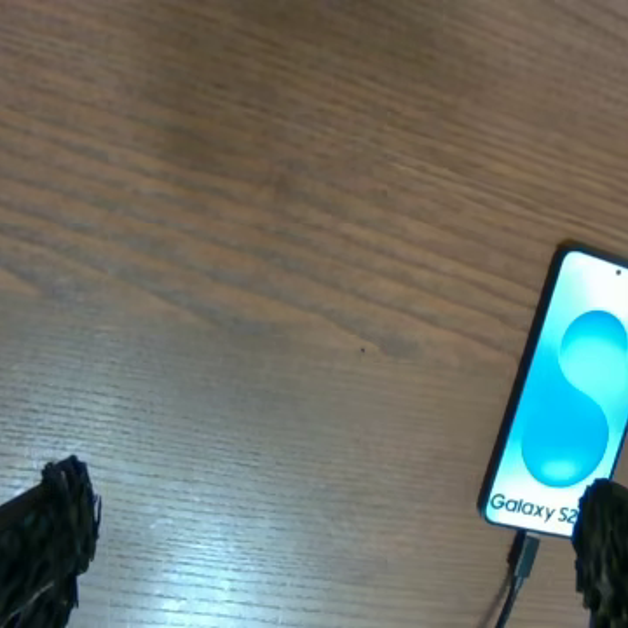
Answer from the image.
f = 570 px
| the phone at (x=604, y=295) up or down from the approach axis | down |
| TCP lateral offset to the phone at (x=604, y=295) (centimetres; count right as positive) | 14.8 |
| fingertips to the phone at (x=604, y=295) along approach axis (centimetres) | 21.4 |
